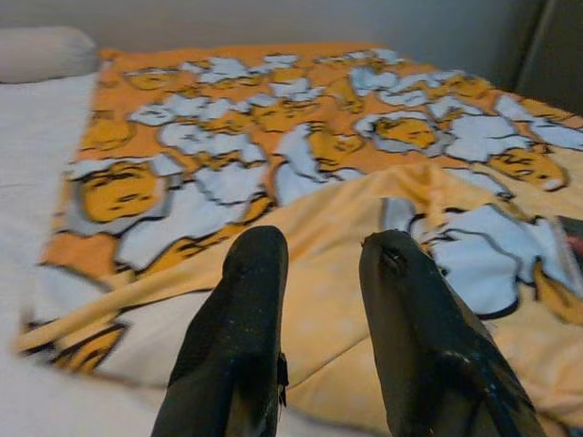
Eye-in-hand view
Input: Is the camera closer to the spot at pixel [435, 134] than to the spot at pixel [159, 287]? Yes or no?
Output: No
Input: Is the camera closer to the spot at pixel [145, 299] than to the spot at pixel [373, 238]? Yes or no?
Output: No
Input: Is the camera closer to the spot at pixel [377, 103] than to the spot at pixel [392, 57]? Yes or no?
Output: Yes
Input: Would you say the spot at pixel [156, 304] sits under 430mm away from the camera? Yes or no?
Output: Yes
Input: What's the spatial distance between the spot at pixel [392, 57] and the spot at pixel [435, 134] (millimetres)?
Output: 534mm
